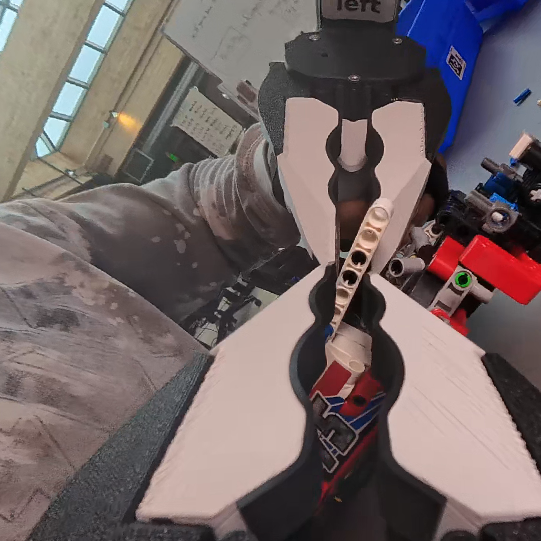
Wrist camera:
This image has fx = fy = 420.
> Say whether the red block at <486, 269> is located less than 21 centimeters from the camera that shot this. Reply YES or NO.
YES
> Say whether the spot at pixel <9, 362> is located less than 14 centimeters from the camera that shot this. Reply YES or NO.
NO
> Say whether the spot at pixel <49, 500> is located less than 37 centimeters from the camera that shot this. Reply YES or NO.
YES
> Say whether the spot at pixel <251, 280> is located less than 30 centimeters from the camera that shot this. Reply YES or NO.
NO
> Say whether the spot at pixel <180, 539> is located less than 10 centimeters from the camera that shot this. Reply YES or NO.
YES
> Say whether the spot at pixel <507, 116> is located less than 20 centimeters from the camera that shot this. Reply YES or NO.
NO
